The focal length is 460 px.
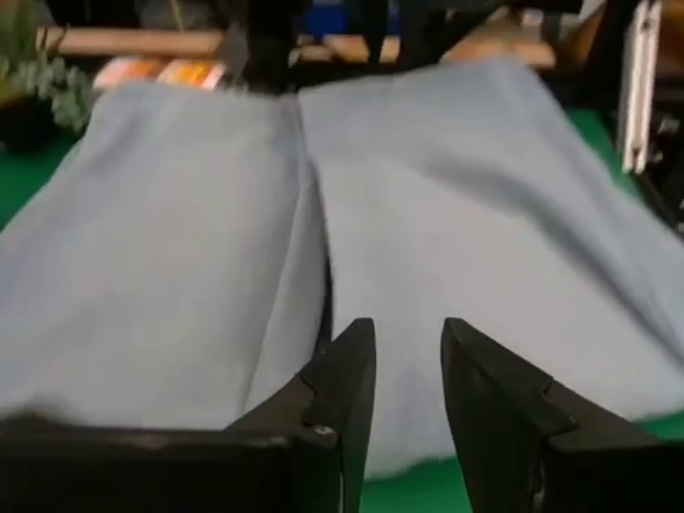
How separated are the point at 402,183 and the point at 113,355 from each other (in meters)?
0.215

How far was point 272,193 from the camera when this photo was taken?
354mm

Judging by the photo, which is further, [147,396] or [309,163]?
[309,163]

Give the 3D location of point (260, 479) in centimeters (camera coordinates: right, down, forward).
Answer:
(-0.6, 1.7, 3.6)

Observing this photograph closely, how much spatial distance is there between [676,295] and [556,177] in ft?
0.349

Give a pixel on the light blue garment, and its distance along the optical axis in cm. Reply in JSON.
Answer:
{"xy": [321, 214], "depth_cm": 32.2}

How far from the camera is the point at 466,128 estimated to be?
0.362 metres

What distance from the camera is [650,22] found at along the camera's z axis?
1.403 feet

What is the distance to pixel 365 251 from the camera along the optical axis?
288mm

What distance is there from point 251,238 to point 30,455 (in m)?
0.289

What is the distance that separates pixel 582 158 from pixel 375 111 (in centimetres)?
16.7

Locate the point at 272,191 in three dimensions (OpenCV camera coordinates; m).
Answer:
(-0.052, -0.049, 0.354)

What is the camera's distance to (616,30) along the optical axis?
453mm

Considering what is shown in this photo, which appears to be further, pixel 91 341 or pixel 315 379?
pixel 91 341

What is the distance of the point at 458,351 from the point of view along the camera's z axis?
0.287ft

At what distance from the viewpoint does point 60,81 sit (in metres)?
0.450

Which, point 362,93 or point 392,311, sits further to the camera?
point 362,93

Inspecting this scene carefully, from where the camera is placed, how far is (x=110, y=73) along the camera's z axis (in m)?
0.468
